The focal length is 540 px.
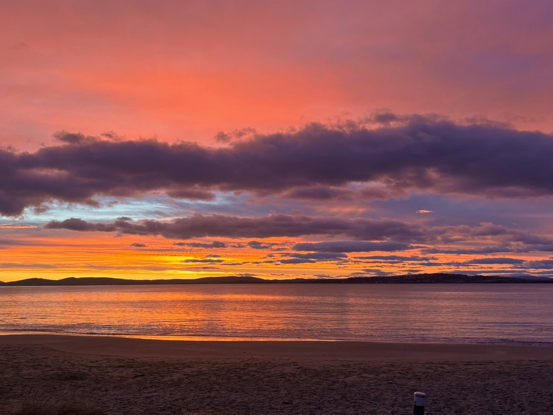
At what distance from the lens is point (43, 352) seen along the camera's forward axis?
21.5 metres

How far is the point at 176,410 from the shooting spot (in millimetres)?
11270

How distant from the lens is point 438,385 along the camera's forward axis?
14.7 metres

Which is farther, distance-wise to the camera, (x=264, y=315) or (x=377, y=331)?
(x=264, y=315)

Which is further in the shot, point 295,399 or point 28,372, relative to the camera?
point 28,372

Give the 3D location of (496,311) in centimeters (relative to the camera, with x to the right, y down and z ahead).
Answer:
(2415, 1157, 6068)

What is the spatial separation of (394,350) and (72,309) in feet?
168

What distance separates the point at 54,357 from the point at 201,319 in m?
29.7

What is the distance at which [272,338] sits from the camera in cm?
3247

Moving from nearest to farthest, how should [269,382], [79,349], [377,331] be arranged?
1. [269,382]
2. [79,349]
3. [377,331]

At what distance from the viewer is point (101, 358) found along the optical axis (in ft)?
65.8

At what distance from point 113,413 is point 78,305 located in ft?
231

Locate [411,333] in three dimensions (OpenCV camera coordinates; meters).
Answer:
(8.92, 8.40, 36.22)

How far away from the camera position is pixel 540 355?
77.4ft

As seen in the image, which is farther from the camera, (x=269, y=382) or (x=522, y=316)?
(x=522, y=316)

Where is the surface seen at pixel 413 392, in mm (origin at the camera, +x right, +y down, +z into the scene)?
(3369, 4584, 13458)

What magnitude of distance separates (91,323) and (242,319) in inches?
545

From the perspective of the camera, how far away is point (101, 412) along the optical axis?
9857 mm

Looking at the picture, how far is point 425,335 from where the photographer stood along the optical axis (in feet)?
114

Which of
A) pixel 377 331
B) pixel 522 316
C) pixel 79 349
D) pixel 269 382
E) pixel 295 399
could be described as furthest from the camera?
pixel 522 316

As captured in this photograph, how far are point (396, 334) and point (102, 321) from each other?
25.0 m

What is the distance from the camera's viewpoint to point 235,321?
47699 millimetres

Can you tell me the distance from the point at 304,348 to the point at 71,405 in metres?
17.1
